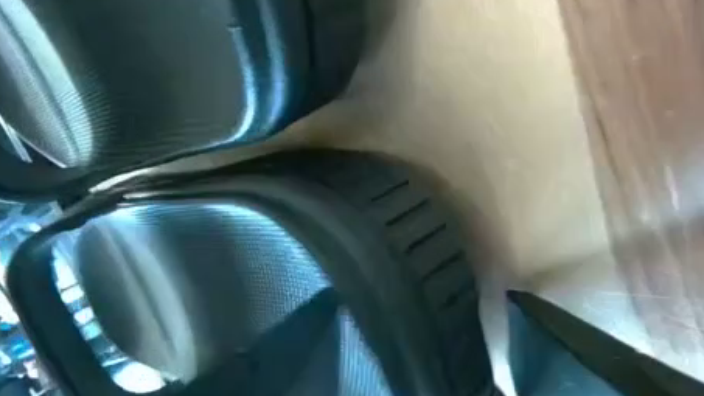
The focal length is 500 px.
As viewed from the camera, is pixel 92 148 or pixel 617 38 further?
pixel 92 148

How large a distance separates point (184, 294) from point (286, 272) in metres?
0.050

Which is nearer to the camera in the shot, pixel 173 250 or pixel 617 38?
pixel 617 38

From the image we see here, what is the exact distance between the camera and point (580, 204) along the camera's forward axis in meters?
0.079

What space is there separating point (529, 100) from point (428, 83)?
0.068 feet

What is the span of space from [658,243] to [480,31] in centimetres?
4.3

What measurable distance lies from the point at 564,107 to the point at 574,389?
4.3cm

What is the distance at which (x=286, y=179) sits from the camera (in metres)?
0.110

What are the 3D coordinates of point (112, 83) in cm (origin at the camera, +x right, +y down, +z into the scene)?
(-5.6, -2.7, 12.3)

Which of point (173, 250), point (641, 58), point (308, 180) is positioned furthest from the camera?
point (173, 250)

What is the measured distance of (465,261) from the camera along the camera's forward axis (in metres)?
0.102

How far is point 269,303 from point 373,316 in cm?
3.5

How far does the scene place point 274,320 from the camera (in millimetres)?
119

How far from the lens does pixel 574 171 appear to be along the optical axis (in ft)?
0.256

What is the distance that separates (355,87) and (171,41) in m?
0.037

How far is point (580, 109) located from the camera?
0.239 ft

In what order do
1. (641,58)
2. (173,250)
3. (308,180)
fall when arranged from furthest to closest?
(173,250) > (308,180) > (641,58)

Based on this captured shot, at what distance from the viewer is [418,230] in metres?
0.099

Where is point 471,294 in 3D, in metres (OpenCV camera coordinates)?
(0.025, 0.020, 0.102)

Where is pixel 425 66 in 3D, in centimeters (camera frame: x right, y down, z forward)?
(1.3, -2.4, 9.2)

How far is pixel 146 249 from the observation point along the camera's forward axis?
14.4 cm

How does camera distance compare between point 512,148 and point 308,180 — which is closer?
point 512,148

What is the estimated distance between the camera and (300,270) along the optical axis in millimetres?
104
